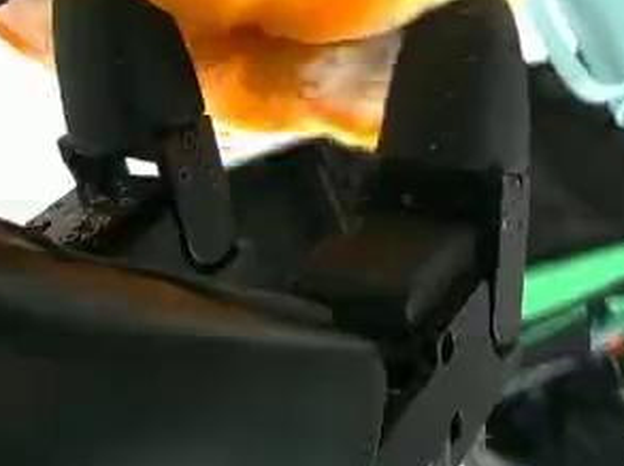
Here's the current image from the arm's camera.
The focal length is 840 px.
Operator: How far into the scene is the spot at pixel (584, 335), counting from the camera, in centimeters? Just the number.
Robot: 125.9
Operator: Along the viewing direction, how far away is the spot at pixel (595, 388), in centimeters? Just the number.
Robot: 288.7
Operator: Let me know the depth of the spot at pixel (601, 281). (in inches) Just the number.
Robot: 35.1
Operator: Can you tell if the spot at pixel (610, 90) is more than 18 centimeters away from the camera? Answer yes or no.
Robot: yes
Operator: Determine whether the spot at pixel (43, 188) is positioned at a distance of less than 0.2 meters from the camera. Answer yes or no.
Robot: no
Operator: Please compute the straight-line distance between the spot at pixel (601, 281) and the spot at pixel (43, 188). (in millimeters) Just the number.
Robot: 653
